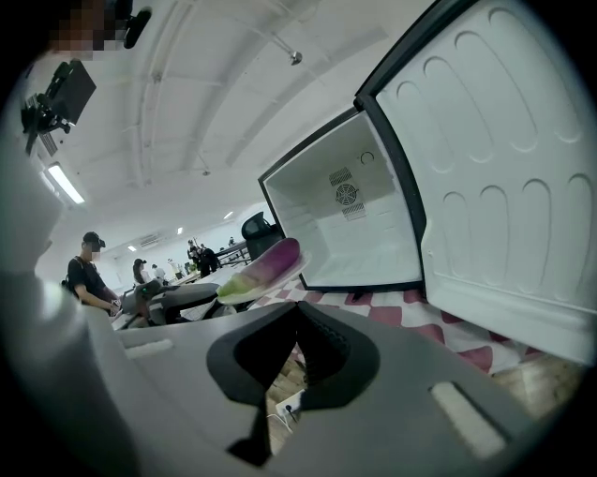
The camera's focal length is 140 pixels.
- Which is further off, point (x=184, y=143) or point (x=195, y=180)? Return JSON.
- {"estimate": "point (x=195, y=180)"}
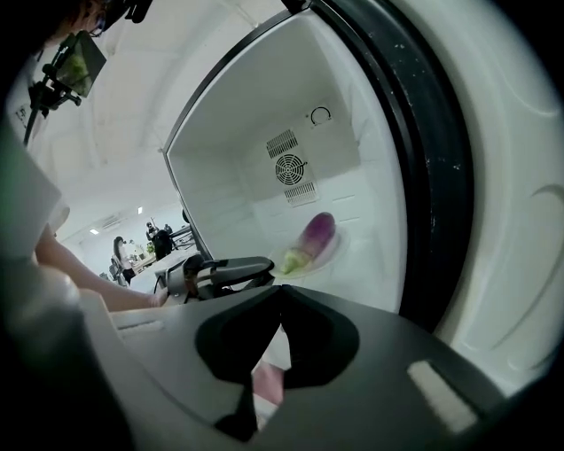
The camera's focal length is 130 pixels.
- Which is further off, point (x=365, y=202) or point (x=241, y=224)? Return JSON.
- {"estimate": "point (x=241, y=224)"}
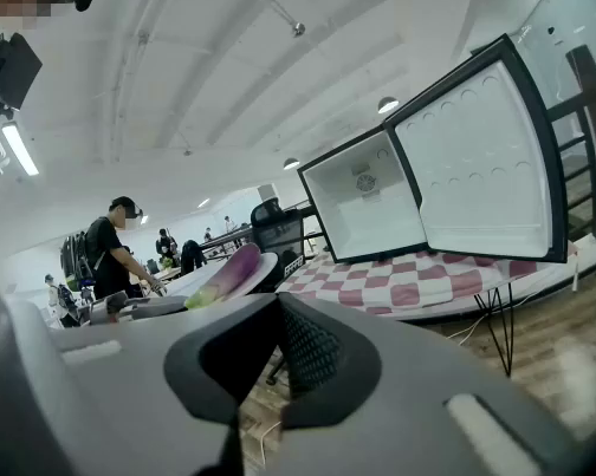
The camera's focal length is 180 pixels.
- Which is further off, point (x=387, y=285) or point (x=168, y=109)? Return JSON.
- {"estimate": "point (x=168, y=109)"}
